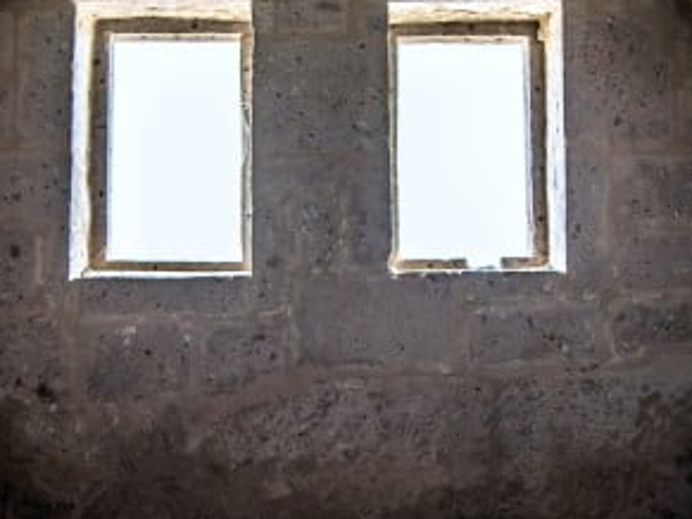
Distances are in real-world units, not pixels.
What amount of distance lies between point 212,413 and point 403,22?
126cm

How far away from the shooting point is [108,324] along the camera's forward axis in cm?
345

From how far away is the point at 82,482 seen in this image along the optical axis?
3.43 m

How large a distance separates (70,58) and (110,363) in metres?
0.87

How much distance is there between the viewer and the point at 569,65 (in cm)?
353

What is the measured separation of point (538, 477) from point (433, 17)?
1352mm

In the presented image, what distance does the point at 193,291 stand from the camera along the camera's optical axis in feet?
11.3

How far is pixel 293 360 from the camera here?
3.46m

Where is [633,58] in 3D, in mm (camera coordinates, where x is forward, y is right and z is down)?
(3546, 821, -574)

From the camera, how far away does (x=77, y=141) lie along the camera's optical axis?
3.51 meters

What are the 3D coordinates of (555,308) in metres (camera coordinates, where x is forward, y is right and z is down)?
(3.50, 0.59, 0.14)

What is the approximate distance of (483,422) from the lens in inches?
137

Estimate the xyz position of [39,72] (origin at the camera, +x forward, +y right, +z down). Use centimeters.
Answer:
(348, -87, -53)

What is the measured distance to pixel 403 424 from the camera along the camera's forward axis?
3.46m

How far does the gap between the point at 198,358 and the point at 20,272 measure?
0.55m

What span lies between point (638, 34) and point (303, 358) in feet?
4.36

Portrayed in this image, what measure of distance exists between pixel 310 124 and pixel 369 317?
567 millimetres

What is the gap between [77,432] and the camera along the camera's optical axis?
344 centimetres
